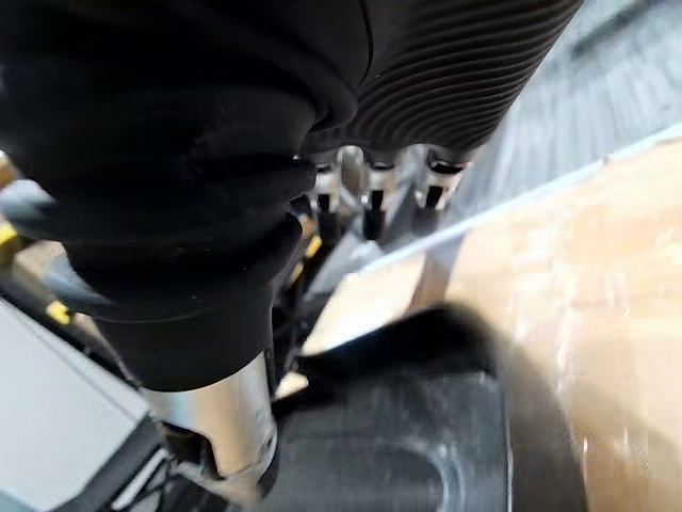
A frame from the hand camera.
The estimated depth of pixel (x=156, y=418) from the camera is 77 mm.
Pixel (x=395, y=37) sits 62 mm from the camera.
From the camera, pixel (x=626, y=477) is more distant than pixel (x=483, y=81) by 25 mm.
Measured from the camera, pixel (x=163, y=411) is 73 mm away.
The estimated depth of pixel (x=226, y=413) from the camera is 77 mm.
The depth at pixel (x=648, y=473) is 97 mm.
